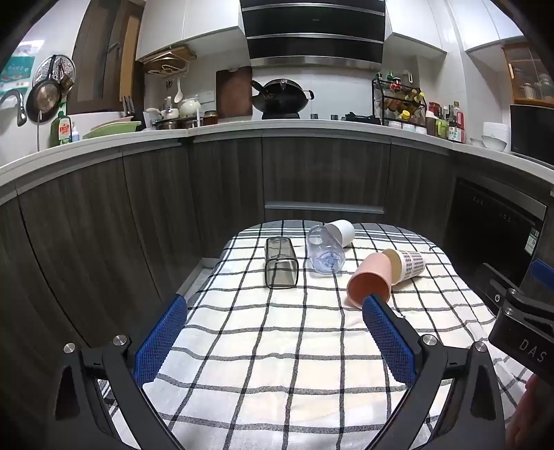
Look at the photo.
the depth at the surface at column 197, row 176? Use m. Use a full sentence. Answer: Looking through the camera, the surface at column 197, row 176 is about 1.006 m away.
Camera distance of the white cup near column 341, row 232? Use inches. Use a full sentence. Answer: From the lens, the white cup near column 341, row 232 is about 18.4 in away.
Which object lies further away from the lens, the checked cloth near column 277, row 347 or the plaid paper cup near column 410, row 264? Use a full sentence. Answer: Between the checked cloth near column 277, row 347 and the plaid paper cup near column 410, row 264, the object deeper in the scene is the plaid paper cup.
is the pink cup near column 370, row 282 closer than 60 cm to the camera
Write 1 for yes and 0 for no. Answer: 1
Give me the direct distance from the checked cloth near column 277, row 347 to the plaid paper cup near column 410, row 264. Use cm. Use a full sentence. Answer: From the checked cloth near column 277, row 347 to the plaid paper cup near column 410, row 264 it is 28.5 cm.
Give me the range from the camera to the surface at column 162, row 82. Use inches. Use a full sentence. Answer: In this image, the depth of the surface at column 162, row 82 is roughly 45.9 in.
